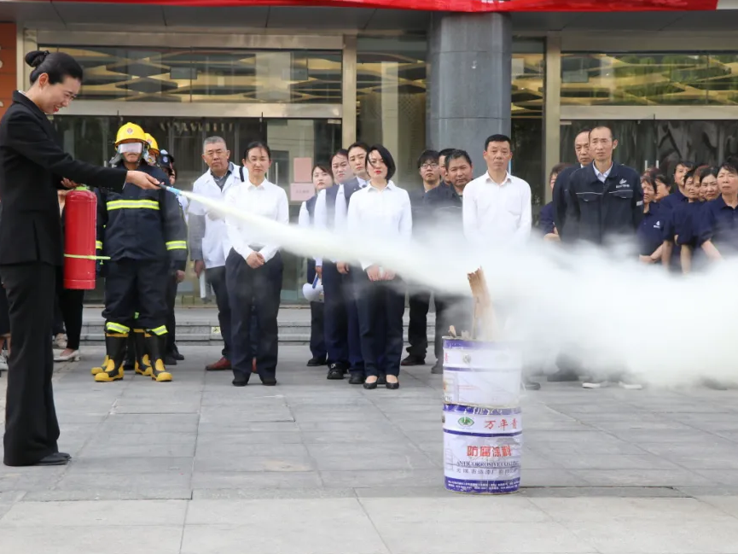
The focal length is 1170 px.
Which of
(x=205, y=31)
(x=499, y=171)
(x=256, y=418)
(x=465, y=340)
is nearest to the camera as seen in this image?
(x=465, y=340)

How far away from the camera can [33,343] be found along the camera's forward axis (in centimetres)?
652

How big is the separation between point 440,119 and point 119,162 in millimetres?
6932

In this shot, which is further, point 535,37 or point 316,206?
point 535,37

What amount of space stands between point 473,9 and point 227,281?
736 cm

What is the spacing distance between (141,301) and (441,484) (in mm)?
5174

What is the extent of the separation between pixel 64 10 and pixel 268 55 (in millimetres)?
3086

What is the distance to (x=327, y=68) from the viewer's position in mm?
17555

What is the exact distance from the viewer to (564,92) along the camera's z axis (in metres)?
18.1

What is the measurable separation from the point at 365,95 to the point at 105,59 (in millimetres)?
3883

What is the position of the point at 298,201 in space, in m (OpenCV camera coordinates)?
(-1.06, -1.12, 17.53)

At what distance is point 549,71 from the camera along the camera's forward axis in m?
17.9

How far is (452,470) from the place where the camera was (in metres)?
5.79

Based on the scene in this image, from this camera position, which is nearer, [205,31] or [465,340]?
[465,340]

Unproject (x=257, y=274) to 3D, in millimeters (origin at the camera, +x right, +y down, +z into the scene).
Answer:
(-986, -23, 10320)

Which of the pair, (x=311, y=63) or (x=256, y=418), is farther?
(x=311, y=63)

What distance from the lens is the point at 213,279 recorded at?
37.1 feet

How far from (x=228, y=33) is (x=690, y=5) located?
660 cm

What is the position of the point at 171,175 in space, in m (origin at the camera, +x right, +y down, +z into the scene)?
(-2.04, -1.05, 12.06)

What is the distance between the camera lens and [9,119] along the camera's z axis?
252 inches

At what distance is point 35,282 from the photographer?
654cm

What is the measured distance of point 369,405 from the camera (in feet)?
29.7

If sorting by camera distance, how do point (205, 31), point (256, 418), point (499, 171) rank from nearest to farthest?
point (256, 418) → point (499, 171) → point (205, 31)
